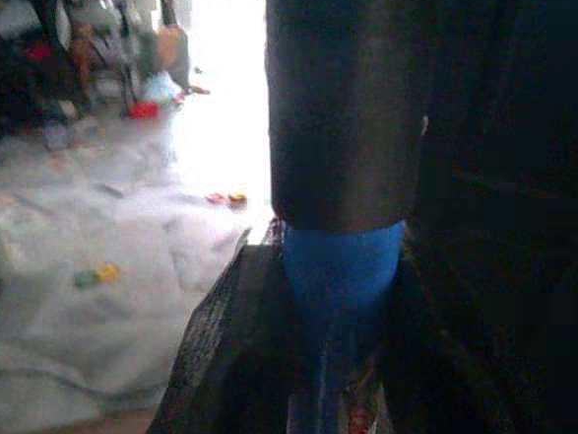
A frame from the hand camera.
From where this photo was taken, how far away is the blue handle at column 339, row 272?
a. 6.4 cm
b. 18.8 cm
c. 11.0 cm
a

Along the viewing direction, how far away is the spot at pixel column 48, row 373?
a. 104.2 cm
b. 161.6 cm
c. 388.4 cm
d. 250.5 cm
a

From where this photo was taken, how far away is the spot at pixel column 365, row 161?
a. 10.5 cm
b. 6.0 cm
b

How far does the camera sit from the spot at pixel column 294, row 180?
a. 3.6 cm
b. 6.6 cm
b

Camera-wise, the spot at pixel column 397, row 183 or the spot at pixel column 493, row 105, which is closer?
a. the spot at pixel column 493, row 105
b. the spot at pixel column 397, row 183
b

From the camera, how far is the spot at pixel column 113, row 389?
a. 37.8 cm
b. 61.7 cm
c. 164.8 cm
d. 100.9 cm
d

